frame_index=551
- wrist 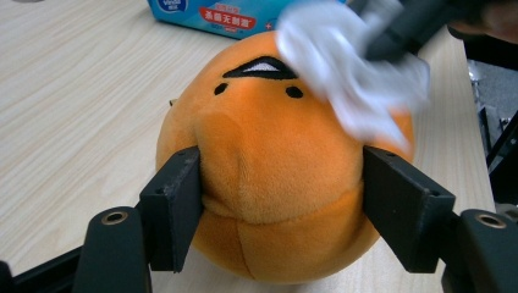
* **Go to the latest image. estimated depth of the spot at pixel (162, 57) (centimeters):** 26.5
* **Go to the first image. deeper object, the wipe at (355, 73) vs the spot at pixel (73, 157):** spot at pixel (73, 157)
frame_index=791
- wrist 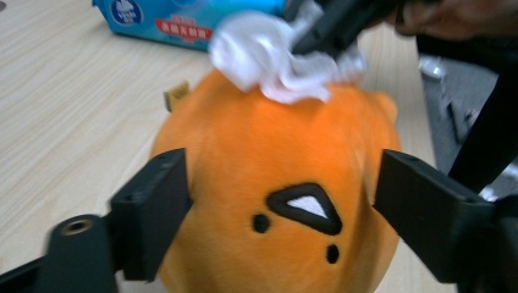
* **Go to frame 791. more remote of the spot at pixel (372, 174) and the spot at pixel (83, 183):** spot at pixel (83, 183)
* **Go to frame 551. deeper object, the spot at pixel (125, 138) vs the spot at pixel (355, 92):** spot at pixel (125, 138)
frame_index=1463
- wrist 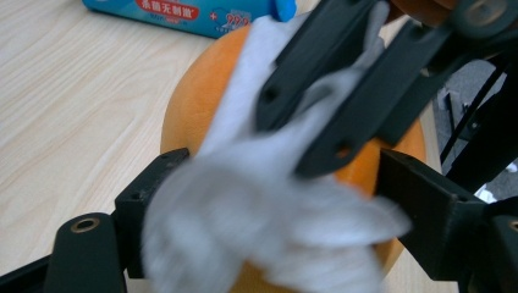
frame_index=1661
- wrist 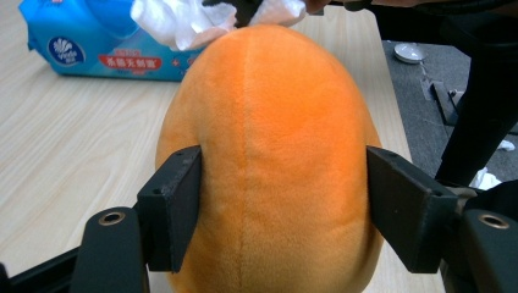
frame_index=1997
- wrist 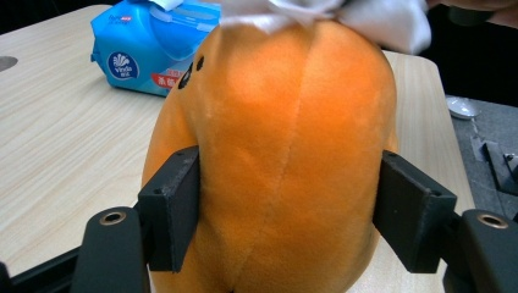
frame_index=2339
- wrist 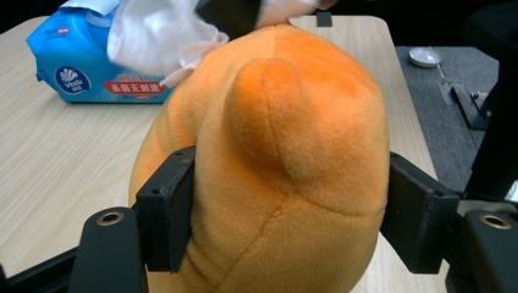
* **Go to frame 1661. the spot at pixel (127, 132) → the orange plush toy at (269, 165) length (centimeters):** 19.3
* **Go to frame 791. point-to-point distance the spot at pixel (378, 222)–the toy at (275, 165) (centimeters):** 4.3
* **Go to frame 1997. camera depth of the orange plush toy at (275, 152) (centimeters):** 6.7
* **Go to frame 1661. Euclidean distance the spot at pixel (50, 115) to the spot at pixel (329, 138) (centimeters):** 26.8
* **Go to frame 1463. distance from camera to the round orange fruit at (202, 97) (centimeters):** 9.5
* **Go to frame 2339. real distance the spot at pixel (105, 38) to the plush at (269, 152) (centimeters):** 23.8
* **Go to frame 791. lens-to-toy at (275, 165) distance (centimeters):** 9.9
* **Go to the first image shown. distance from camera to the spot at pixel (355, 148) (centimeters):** 8.6
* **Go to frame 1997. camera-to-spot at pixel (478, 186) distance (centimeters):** 102.6
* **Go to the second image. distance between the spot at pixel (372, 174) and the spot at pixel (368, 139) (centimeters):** 2.2
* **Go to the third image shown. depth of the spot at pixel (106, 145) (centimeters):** 17.8
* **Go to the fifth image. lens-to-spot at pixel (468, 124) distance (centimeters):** 130.0
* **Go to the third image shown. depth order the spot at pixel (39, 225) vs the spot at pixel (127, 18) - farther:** spot at pixel (127, 18)
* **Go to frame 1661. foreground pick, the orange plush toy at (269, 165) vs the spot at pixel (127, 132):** orange plush toy at (269, 165)
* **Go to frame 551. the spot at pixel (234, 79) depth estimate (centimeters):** 8.6
